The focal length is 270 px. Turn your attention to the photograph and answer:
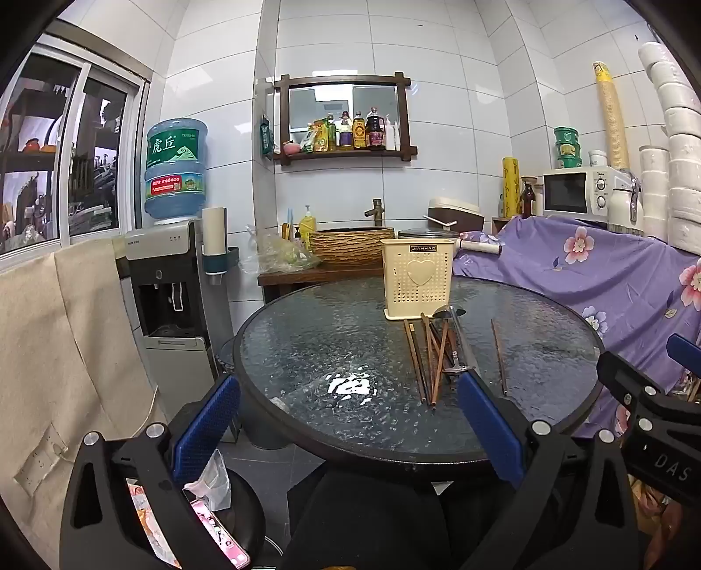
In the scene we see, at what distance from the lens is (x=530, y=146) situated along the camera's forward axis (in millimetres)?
1155

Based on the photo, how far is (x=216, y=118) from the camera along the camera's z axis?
2.903 ft

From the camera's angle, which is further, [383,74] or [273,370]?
[383,74]

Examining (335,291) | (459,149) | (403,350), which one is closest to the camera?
(403,350)

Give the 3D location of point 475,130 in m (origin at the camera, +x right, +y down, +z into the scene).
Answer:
(0.785, -1.028, 1.317)

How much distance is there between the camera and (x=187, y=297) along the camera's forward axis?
835 millimetres

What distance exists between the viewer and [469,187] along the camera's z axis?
142.4 centimetres

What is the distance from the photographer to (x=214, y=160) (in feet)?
3.099

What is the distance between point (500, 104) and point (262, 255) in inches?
70.25

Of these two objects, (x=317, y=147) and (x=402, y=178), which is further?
(x=402, y=178)

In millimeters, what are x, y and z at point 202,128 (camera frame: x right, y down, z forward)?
(-578, -656, 787)

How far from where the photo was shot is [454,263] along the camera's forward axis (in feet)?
3.608

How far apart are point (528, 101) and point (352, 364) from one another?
1779 millimetres

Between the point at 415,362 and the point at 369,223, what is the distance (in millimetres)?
1193

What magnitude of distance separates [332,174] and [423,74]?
0.906 meters

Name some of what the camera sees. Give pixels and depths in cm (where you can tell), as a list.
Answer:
- cream perforated utensil holder (418, 277): 51.6 cm
- metal spoon (455, 359): 36.0 cm
- water dispenser (171, 281)
- round glass table (307, 342)

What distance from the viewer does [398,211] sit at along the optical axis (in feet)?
4.762

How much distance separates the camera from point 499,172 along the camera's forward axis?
1.396 m
